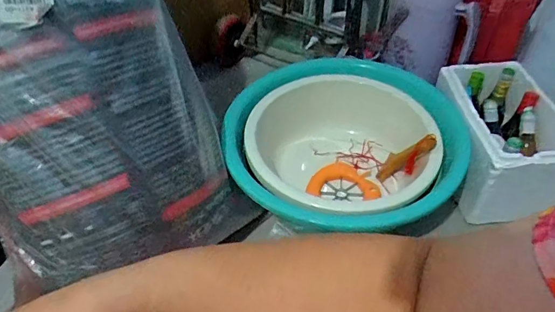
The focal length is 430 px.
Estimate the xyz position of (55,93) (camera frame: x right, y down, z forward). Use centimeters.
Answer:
(-29.9, -8.4, 57.5)

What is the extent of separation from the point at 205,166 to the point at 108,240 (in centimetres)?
18.8

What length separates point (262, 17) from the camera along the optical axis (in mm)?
1258

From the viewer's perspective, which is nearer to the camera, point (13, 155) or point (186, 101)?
point (13, 155)

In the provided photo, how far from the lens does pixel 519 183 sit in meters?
0.752

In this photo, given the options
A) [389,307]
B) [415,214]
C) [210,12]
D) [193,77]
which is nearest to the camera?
[389,307]

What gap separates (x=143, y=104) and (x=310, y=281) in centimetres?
42.7

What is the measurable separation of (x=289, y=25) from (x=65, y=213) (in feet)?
2.901

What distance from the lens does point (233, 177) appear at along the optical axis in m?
0.759

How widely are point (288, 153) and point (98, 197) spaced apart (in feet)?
1.570

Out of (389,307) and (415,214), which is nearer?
(389,307)

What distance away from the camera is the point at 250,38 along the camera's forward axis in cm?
133.2

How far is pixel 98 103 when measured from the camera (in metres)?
0.595

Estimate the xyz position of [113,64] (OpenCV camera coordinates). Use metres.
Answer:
(-0.232, -0.129, 0.602)

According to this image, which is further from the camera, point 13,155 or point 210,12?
point 210,12

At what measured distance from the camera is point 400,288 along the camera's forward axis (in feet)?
0.969

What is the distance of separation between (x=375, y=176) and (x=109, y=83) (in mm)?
549

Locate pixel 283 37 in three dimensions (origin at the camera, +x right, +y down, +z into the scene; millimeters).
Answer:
(17, -363, 1303)

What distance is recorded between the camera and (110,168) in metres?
0.609

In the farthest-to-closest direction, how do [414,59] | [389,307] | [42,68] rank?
[414,59]
[42,68]
[389,307]

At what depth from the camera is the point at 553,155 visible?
2.341 feet

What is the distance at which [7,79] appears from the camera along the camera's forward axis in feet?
1.836

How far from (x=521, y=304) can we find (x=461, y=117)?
61.4 centimetres
